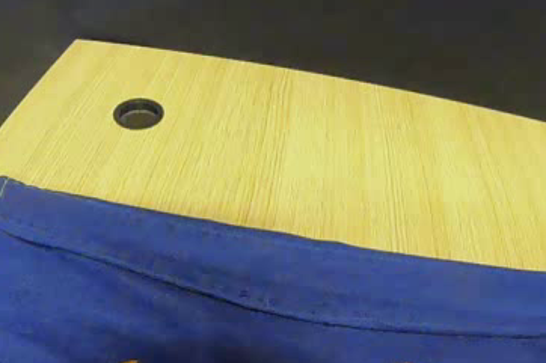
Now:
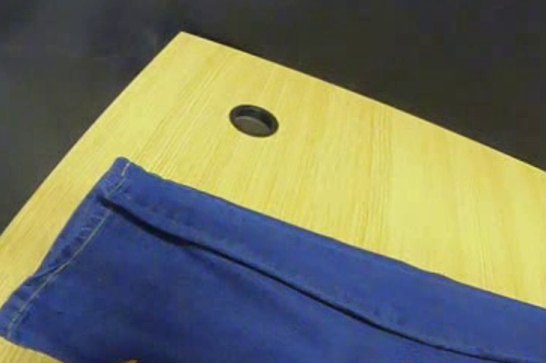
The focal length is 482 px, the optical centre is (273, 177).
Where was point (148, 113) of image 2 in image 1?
[36, 126]
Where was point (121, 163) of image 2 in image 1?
[0, 181]
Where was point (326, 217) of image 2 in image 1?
[208, 199]
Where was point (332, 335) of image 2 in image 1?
[203, 321]
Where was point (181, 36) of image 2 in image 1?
[76, 44]
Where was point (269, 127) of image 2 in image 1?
[155, 116]
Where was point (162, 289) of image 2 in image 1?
[34, 294]
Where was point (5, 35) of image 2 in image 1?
out of view
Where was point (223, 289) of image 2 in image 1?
[91, 287]
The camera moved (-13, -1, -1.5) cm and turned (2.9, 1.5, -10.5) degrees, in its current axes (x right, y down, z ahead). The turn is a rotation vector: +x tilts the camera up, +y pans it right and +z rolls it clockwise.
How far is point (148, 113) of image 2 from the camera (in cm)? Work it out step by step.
In image 1: (36, 126)
Lens distortion: too large to triangulate
Depth by eye ≈ 50.5 cm
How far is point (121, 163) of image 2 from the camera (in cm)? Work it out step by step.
In image 1: (0, 181)
Lens distortion: too large to triangulate
Depth by eye ≈ 42.1 cm
